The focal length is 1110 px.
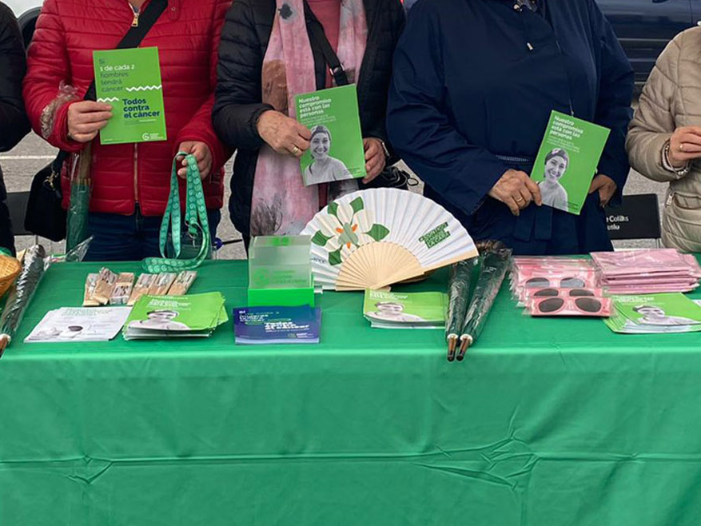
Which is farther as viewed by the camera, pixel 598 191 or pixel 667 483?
pixel 598 191

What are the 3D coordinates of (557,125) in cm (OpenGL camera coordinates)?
(52, 34, -274)

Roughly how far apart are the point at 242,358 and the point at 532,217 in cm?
104

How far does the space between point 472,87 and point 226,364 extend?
1.06m

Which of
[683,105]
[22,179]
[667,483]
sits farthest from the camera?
[22,179]

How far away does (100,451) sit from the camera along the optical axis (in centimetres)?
228

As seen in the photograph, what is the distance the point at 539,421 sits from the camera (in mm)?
2225

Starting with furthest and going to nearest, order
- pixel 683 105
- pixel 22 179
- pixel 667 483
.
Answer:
pixel 22 179 → pixel 683 105 → pixel 667 483

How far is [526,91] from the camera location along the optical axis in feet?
9.35

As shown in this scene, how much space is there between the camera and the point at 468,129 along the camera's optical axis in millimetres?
2901

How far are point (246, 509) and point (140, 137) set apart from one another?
1.00 metres

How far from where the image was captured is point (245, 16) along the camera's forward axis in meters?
3.02

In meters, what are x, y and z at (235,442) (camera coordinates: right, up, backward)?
(-0.23, -0.35, -2.27)

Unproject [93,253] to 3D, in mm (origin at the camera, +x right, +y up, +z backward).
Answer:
(-715, 30, -3178)

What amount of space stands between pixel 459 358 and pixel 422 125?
0.87m

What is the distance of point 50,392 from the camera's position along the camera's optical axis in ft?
7.41

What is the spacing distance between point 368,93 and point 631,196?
128 centimetres

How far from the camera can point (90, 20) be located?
10.1 ft

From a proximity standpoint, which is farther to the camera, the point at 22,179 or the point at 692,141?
the point at 22,179

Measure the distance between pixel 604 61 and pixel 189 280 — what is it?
1.29 m

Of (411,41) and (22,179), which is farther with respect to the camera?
(22,179)

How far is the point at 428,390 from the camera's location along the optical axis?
222cm

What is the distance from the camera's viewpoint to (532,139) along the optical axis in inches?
113
